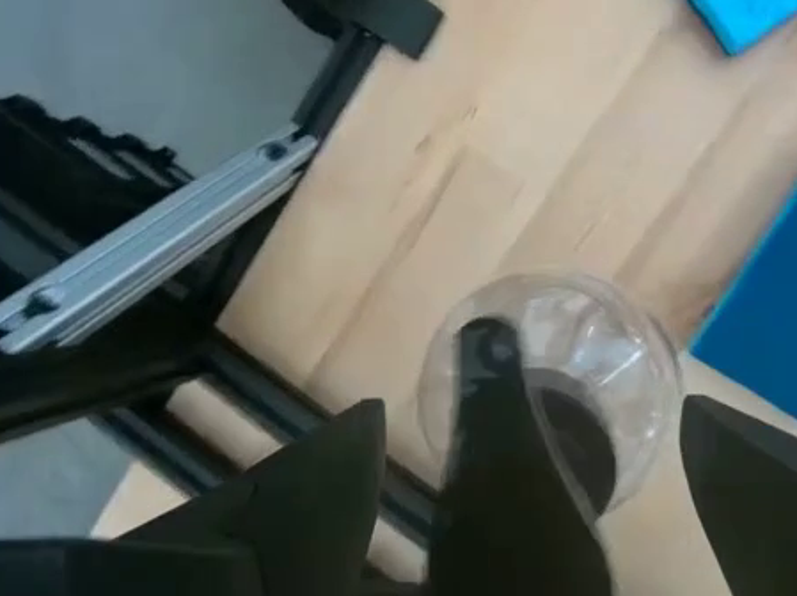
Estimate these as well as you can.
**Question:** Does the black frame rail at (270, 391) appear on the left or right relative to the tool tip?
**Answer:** left

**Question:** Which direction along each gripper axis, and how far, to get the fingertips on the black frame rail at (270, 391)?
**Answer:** 0.113 m left, 0.072 m down and 0.150 m forward

